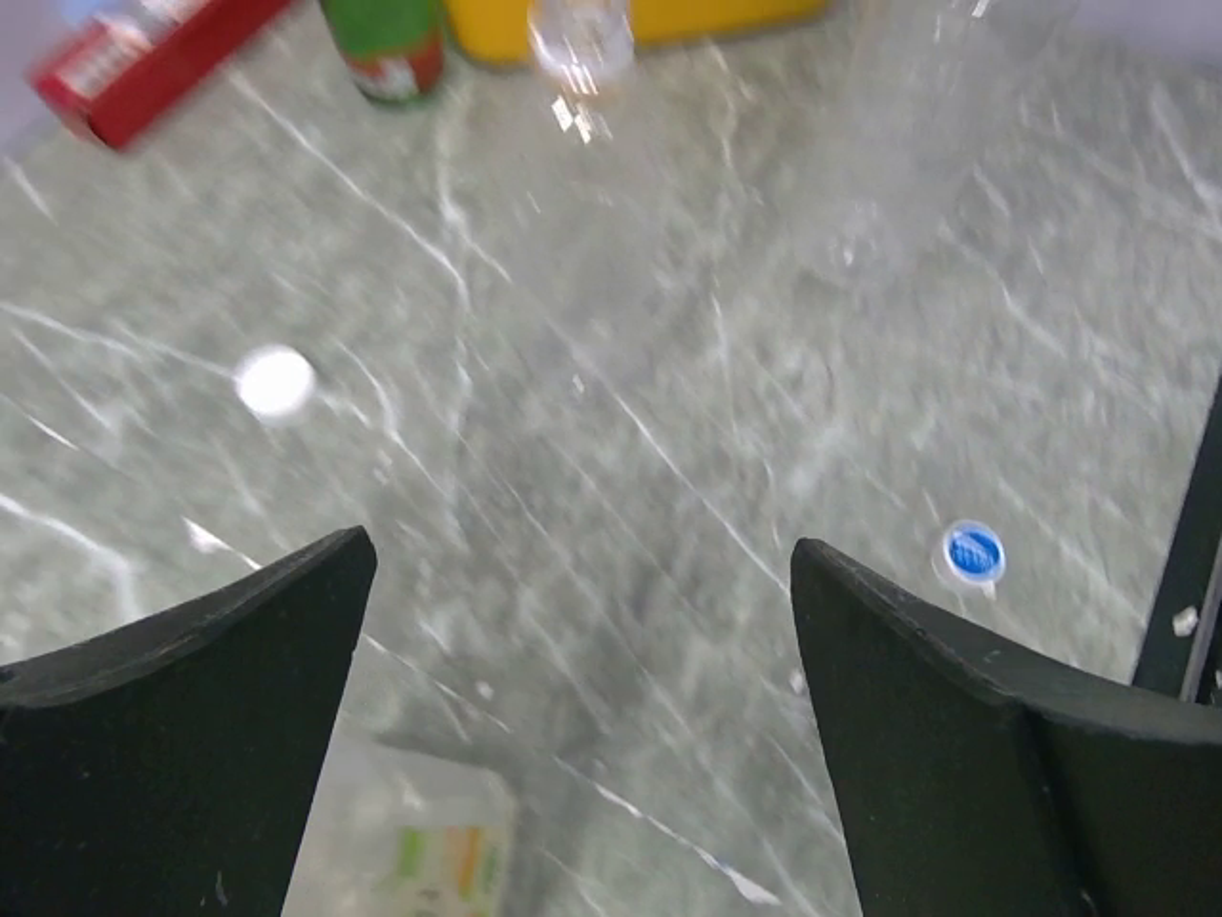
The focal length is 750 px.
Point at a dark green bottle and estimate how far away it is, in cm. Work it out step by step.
Pixel: (382, 29)
Opposite edges: (338, 51), (443, 51)
Size in pixels = 443 - 338 = 105 px
Actual size: about 6.4 cm
Distance from the camera = focal length * actual size / size in pixels = 750 * 6.4 / 105 = 45.7 cm
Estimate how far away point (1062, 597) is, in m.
0.358
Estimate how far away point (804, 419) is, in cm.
39.7
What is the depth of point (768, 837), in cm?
31.5
